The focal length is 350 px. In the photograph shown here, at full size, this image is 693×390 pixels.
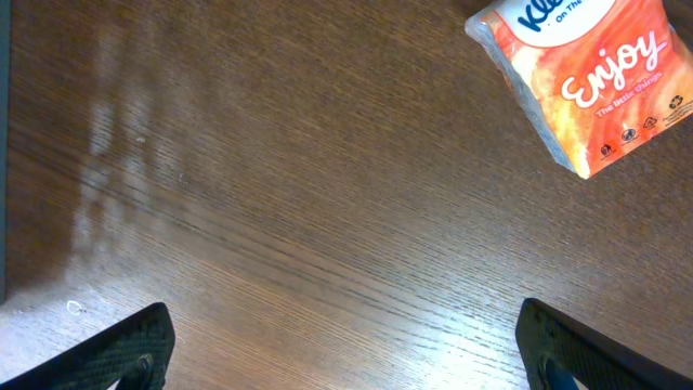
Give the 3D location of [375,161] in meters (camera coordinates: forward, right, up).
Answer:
(0.173, 0.014, 0.017)

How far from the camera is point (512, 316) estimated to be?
19.2 centimetres

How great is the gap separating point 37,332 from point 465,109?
1.065ft

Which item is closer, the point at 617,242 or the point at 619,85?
the point at 619,85

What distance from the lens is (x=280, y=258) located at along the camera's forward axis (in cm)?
20.1

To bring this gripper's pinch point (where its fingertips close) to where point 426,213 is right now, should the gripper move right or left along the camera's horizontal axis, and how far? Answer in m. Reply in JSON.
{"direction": "right", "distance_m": 0.041}

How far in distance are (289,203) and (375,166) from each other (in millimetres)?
50

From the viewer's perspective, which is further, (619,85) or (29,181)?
(29,181)

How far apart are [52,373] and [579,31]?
0.16 metres

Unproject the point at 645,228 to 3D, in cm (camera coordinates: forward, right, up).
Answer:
(16.6, 14.2, -1.5)

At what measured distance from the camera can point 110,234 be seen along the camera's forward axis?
21.2cm

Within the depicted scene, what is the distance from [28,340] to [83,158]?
16.6 centimetres

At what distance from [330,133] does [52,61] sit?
149 mm

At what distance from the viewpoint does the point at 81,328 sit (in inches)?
9.64

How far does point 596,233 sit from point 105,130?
0.849 feet

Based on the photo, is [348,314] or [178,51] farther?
[348,314]

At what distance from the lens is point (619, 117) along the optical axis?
0.12 meters

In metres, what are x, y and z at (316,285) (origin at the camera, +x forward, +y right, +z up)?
(0.204, -0.018, -0.052)

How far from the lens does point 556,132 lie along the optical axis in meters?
0.13

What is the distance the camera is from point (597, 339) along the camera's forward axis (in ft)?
0.23

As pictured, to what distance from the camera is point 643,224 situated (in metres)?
0.17

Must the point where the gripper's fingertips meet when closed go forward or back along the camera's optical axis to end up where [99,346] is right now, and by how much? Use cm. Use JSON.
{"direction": "back", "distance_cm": 2.6}

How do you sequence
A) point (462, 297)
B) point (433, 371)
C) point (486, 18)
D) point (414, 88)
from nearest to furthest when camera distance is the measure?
point (486, 18) → point (414, 88) → point (462, 297) → point (433, 371)

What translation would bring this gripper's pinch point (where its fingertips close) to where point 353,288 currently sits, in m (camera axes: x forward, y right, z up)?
(0.105, 0.005, -0.019)

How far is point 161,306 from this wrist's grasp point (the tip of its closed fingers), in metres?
0.05

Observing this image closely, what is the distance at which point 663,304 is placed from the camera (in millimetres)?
178

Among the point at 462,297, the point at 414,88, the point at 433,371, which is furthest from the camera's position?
the point at 433,371
